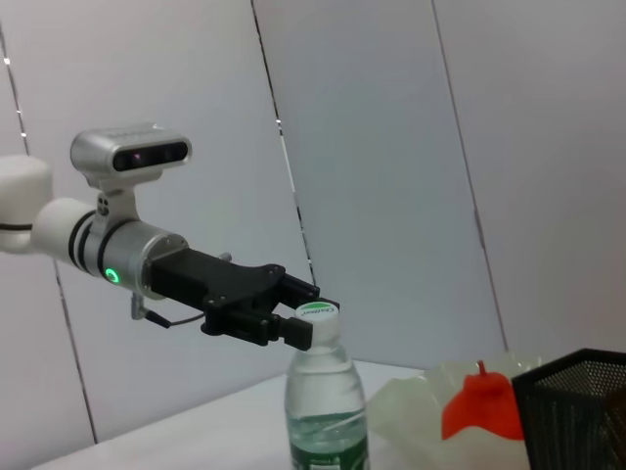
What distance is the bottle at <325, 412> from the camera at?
About 432 mm.
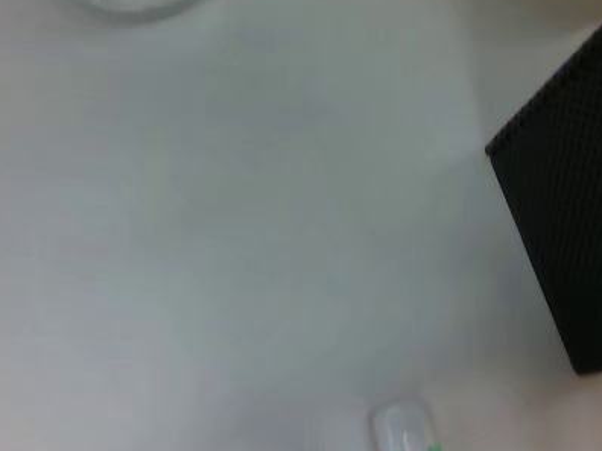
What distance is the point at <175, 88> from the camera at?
About 268 mm.
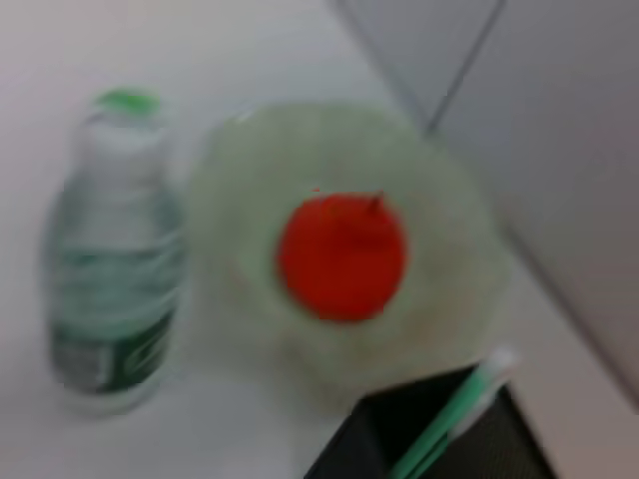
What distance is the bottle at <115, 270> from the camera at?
About 249 mm.
